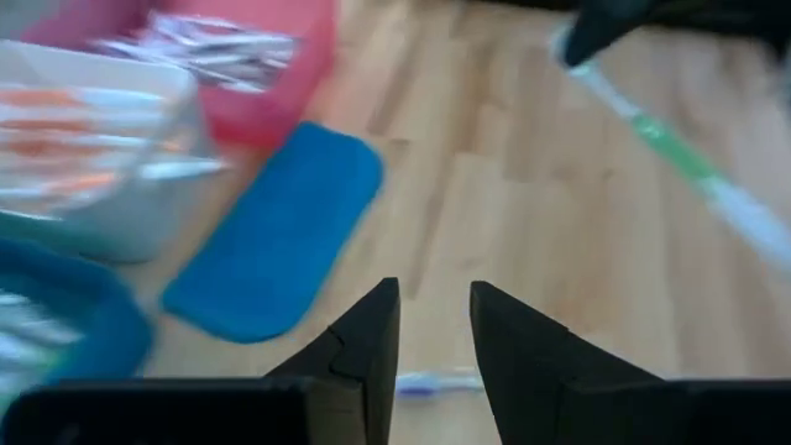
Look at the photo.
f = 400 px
In the wrist cam, what up/down offset separates the end effector's pointing axis from the toothbrush at (425, 383)?
Down 12.5 cm.
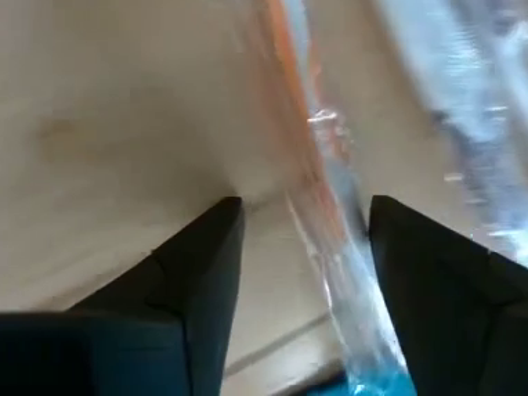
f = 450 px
In the wrist cam, what up/down offset separates the end effector's pointing axis from the wrapped orange-accented toothbrush at (295, 76)?
Up 3.4 cm.
